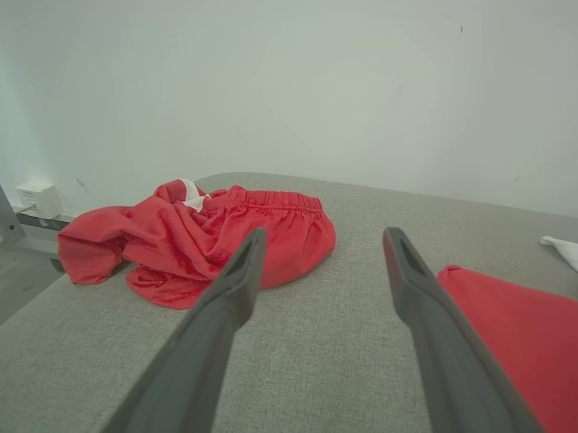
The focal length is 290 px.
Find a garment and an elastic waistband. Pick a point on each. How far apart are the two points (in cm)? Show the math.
Garment: pixel (177, 233), depth ≈ 24.1 cm
Elastic waistband: pixel (261, 199), depth ≈ 26.0 cm
Gap in the image plane ≈ 7.3 cm
Depth gap = 26.0 − 24.1 = 1.9 cm
Straight-line distance = √(gap in the image plane² + depth gap²) = √(7.3² + 1.9²) = 7.5 cm
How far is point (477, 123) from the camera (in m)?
0.537
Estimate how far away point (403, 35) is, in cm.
49.4
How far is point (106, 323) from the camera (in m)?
0.228
